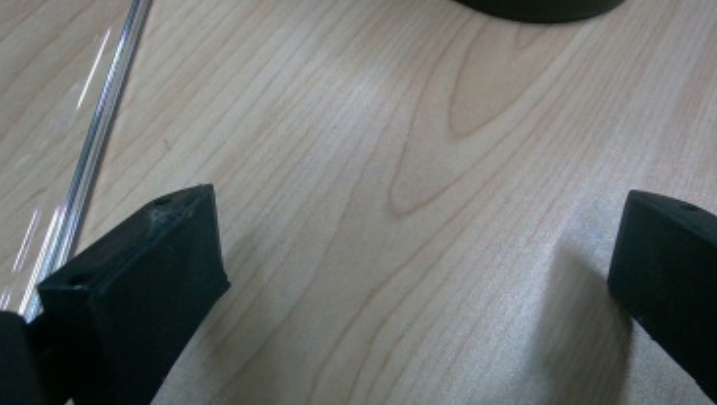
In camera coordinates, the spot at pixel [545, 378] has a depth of 8.7cm.
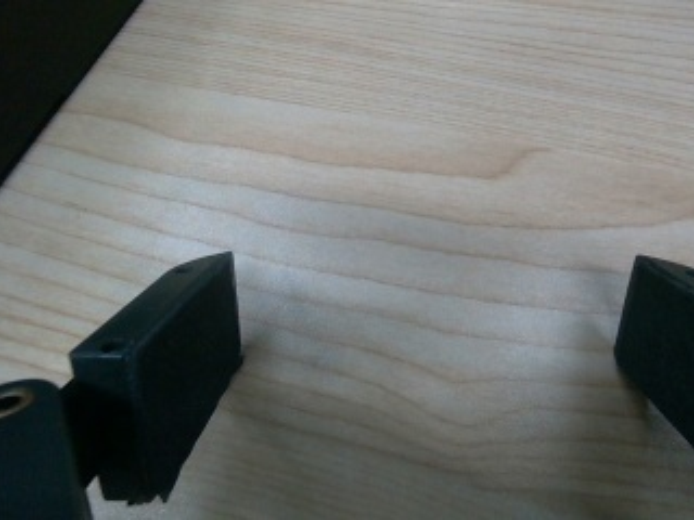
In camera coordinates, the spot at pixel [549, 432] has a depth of 9.0cm.
